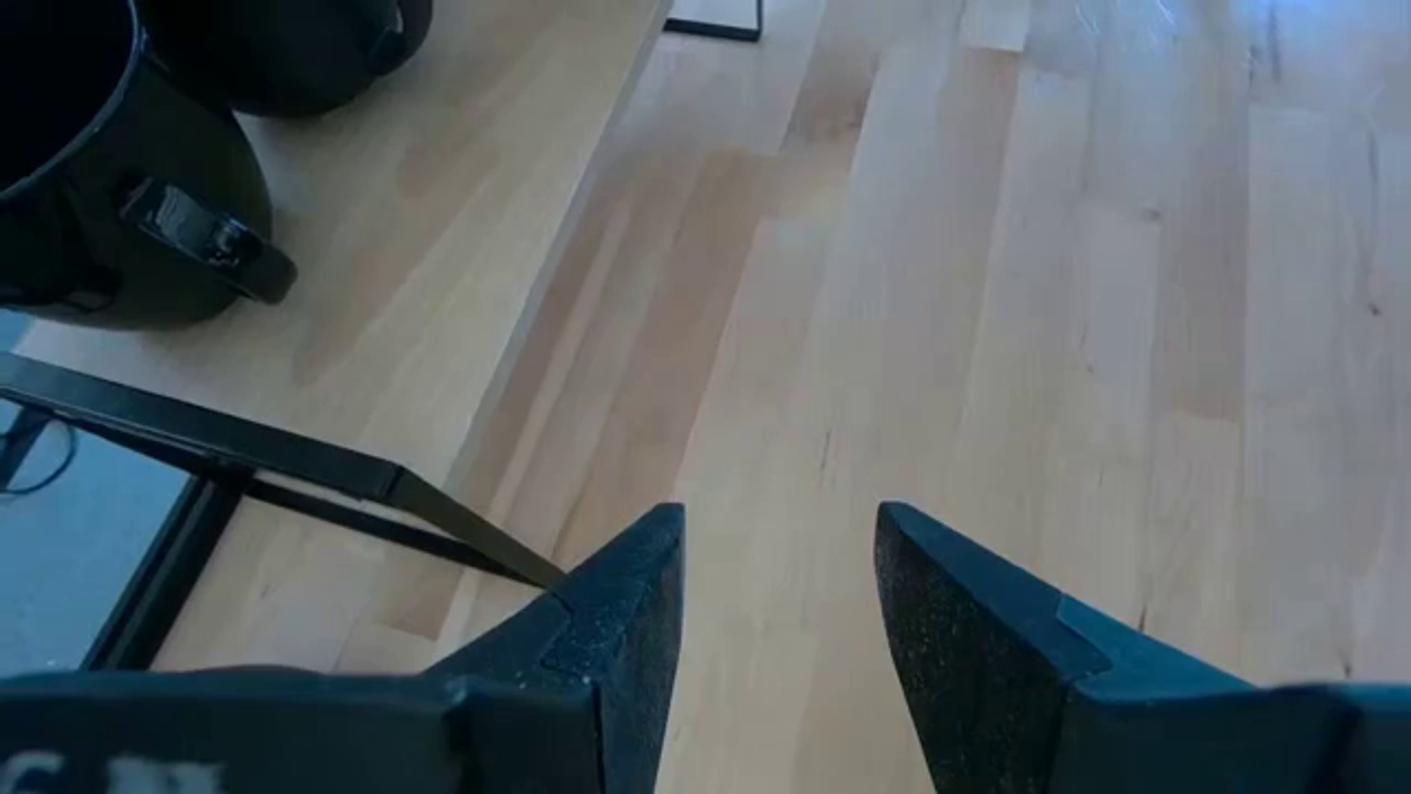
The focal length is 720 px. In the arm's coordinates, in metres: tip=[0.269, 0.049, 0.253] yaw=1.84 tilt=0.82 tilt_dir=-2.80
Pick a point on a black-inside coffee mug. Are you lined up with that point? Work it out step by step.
Black-inside coffee mug: pixel (135, 197)
Spot straight below the gripper: (775, 691)
Gap right in the image ≈ -0.186 m
Gap up in the image ≈ 0.119 m
Image right, in the arm's axes = (cos(yaw), sin(yaw)) = (cos(1.84), sin(1.84)) = (-0.266, 0.964)
Image up, in the arm's axes = (-sin(yaw), cos(yaw)) = (-0.964, -0.266)
Move = gap right × image right + gap up × image up = -0.186 × (-0.266, 0.964) + 0.119 × (-0.964, -0.266) = (-0.065, -0.211) m
Target = tip + move = (0.269, 0.049) + (-0.065, -0.211) = (0.204, -0.162) m
Length of the move = √((-0.065)² + (-0.211)²) = 0.221 m
Lined up (within 0.02 m)? 0.221 ≥ 0.02, so no
